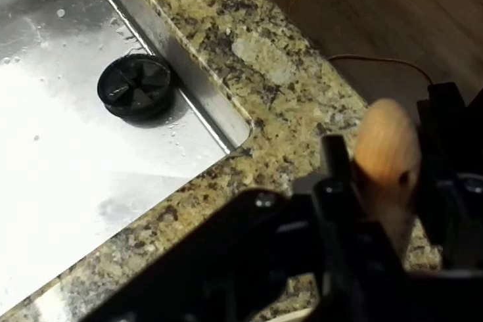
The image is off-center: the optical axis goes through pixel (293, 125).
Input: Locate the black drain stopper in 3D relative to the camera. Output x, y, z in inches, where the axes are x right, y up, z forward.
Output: (-7.2, 1.9, 21.9)
